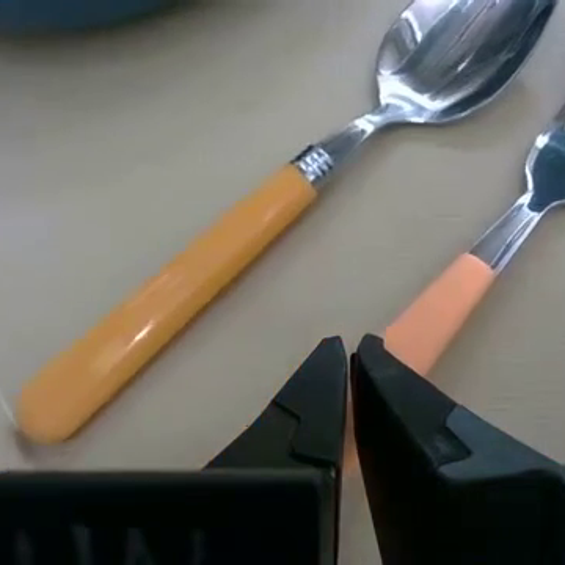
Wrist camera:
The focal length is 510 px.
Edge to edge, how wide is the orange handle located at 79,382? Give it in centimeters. 1.6 cm.
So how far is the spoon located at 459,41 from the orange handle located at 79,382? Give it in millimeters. 155 mm.
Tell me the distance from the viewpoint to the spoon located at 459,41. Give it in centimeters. 16.4 cm.
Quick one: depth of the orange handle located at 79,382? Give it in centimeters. 13.7 cm.
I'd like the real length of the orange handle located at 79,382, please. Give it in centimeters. 10.5 cm.
